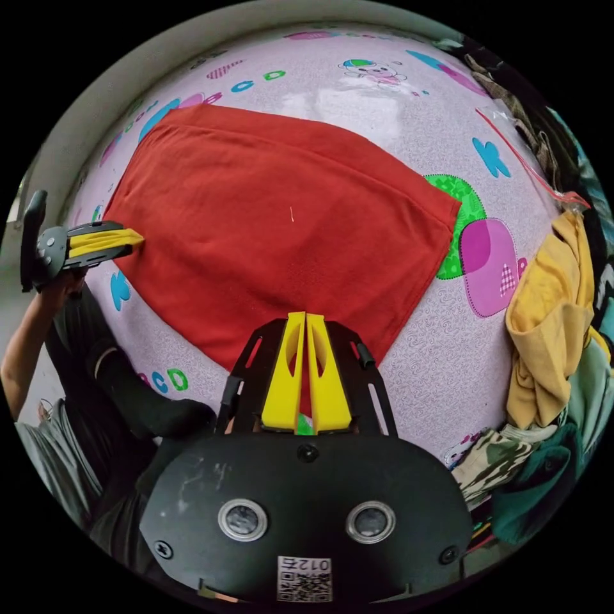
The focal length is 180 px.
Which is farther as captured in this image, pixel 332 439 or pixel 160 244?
pixel 160 244

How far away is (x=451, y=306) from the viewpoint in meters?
0.16

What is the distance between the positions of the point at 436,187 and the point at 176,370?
413mm

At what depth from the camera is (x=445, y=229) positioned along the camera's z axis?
0.14 meters

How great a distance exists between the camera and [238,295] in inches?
6.78

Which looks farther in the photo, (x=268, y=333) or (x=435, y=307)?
(x=435, y=307)

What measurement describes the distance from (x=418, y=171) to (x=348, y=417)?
23.9 centimetres

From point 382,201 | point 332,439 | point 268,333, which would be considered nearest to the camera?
point 332,439

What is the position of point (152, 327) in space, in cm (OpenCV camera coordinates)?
(-23.6, 2.4, 20.9)

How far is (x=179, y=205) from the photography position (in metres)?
0.16

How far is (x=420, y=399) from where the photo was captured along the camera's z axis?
0.599ft

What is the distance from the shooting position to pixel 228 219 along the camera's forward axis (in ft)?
0.52

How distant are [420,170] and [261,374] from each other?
0.25 m

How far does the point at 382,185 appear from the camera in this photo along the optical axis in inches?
5.44

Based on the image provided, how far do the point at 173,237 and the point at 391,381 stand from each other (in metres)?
0.30

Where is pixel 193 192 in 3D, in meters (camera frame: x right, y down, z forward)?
(-0.134, -0.140, 0.155)

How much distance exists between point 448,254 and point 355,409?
18.9 centimetres

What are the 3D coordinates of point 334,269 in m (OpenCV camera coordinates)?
(0.024, -0.038, 0.158)

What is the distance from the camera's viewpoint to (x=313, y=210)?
0.15 metres

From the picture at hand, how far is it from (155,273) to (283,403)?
233mm

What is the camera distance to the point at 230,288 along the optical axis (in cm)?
17.1

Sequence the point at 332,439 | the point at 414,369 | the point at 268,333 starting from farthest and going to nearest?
the point at 414,369
the point at 268,333
the point at 332,439

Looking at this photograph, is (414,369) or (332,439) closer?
(332,439)
